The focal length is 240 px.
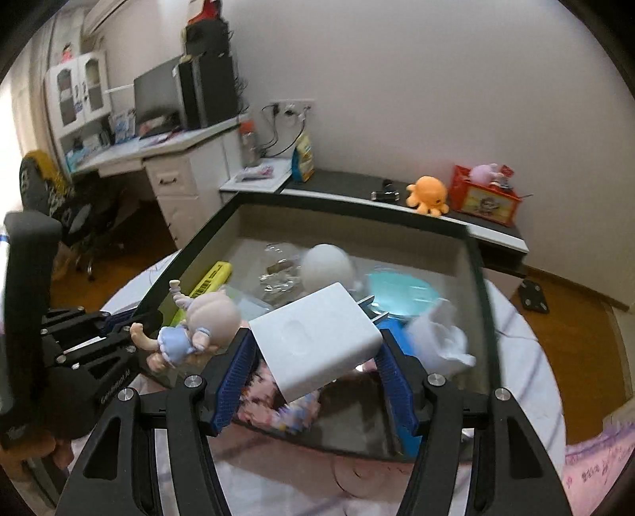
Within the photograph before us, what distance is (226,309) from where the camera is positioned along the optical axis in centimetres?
14.4

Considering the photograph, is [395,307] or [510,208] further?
[510,208]

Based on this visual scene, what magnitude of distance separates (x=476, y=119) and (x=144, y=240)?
7.372ft

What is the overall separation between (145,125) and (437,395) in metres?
2.052

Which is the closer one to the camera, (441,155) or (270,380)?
(270,380)

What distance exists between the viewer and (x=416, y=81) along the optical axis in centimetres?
78.6

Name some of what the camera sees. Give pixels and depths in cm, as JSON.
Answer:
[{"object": "white charger", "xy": [318, 337], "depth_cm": 11.0}, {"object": "red box", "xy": [486, 198], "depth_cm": 85.9}]

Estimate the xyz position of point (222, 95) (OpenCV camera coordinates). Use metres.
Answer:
(-0.438, -0.854, 0.897)

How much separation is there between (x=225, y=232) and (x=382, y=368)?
0.233 m

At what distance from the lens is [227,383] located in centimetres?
7.7

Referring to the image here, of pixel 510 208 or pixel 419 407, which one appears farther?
pixel 510 208

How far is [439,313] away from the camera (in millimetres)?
158

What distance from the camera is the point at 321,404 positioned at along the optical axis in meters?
0.163

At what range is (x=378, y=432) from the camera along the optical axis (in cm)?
14.5

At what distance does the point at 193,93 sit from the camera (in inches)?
30.52

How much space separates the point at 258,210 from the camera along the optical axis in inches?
11.38

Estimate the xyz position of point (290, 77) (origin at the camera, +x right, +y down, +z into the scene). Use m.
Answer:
(-0.111, -0.968, 0.932)

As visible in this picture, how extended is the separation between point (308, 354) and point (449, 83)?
126.4cm
